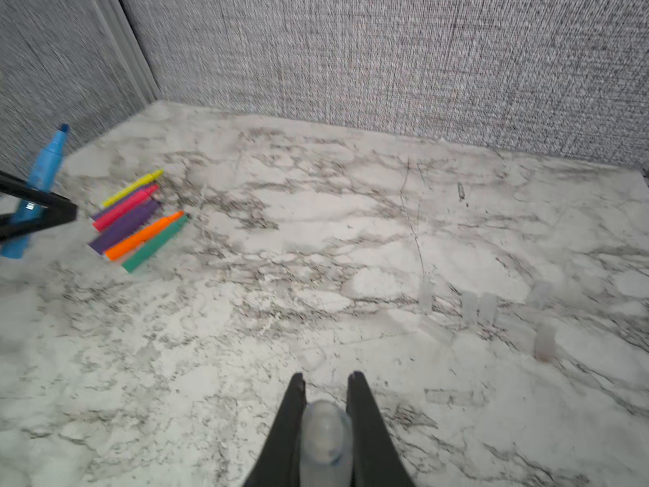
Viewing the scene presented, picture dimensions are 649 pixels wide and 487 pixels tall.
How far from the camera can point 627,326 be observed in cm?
30.3

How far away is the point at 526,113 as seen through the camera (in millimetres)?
506

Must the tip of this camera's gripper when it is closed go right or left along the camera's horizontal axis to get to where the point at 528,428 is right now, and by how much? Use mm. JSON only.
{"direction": "right", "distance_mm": 188}

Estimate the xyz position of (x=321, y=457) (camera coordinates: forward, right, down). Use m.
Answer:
(0.069, -0.001, 0.050)

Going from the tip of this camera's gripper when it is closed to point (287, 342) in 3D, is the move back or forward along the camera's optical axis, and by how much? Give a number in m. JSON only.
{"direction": "forward", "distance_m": 0.222}

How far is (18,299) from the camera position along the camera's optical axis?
1.239ft

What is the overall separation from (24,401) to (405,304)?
0.427 m

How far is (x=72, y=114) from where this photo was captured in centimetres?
65.5

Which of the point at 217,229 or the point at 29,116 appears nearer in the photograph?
the point at 217,229

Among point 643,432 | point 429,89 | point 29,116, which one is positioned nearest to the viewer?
point 643,432

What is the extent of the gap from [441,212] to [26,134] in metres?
0.856

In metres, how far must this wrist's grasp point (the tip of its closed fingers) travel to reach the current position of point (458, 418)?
0.235

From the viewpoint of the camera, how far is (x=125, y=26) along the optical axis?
0.687m

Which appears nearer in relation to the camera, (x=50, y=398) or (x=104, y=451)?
(x=104, y=451)

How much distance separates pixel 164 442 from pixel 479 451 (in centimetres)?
29.3

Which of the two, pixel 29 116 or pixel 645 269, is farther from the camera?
pixel 29 116

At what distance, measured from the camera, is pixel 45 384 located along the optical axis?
30.7 centimetres

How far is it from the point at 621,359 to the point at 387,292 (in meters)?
0.248

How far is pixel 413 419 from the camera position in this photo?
264mm

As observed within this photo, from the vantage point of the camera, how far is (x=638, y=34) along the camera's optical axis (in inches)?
15.47

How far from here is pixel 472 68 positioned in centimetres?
49.7

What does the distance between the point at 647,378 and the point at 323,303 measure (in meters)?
0.342

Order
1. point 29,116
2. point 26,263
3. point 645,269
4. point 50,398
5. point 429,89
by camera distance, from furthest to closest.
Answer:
1. point 29,116
2. point 429,89
3. point 26,263
4. point 645,269
5. point 50,398

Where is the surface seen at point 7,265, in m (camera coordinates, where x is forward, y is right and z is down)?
(0.418, -0.474, 0.031)

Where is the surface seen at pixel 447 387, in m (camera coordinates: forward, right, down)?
(0.279, 0.126, 0.137)

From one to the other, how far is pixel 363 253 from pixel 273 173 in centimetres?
24.5

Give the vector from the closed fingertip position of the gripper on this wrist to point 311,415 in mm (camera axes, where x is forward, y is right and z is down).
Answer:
(-21, -6, -5)
